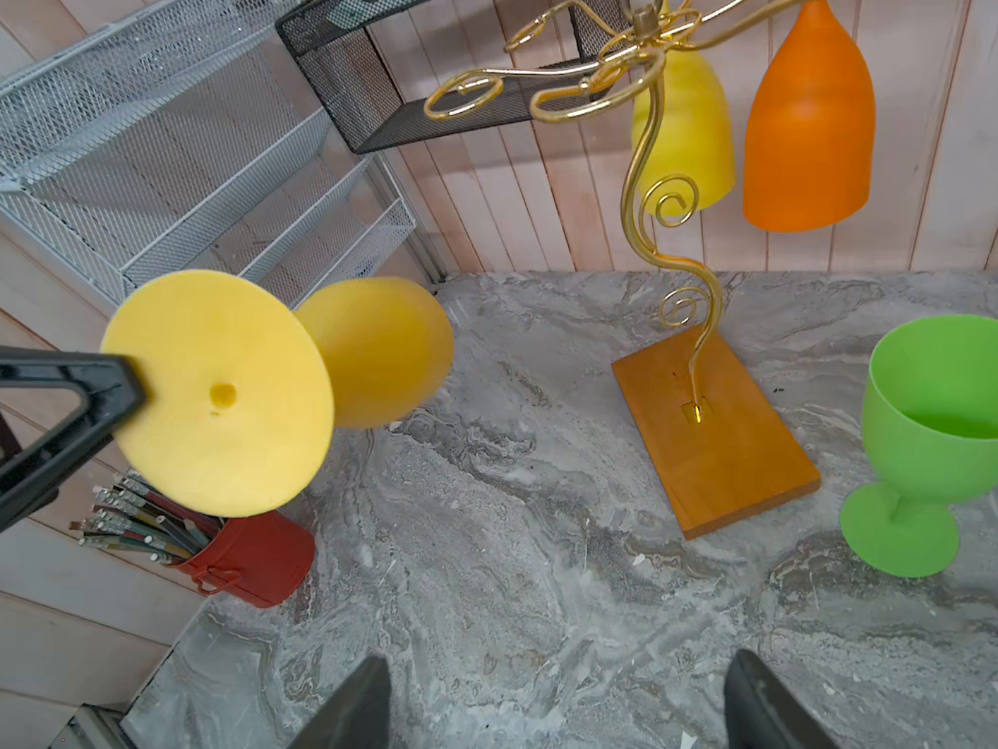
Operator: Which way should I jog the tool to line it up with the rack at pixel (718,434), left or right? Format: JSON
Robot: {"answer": "right"}
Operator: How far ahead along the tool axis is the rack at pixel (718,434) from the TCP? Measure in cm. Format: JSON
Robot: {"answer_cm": 33.2}
